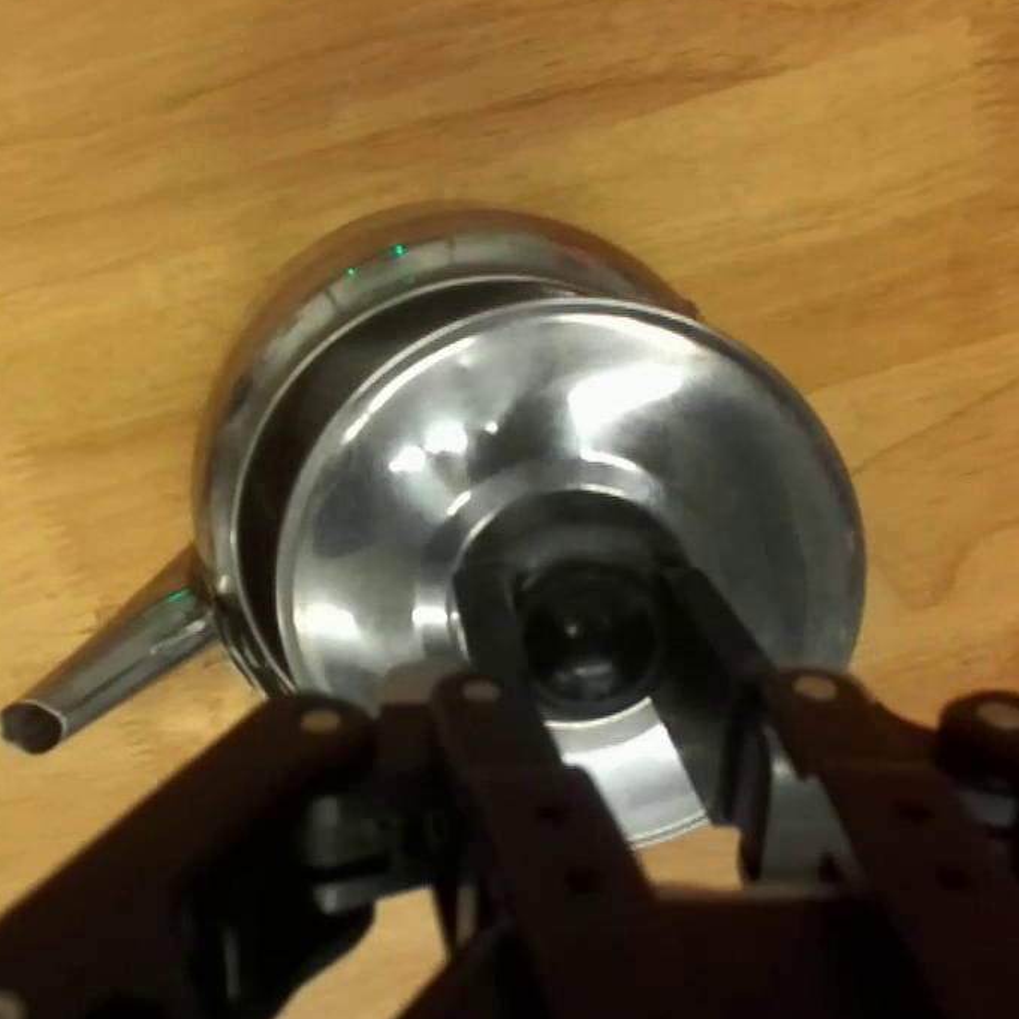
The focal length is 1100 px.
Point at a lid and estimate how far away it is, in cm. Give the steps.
Position in the image: (572, 397)
Edge pixels: (287, 512), (846, 471)
Span in the image = sqrt((846 - 287)^2 + (512 - 471)^2) = 561 px
Actual span: about 9.0 cm
Depth = focal length * actual span / span in the image = 1100 * 9.0 / 561 = 17.6 cm
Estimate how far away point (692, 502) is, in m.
0.174
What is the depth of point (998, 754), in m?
0.117
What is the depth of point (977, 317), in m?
0.279
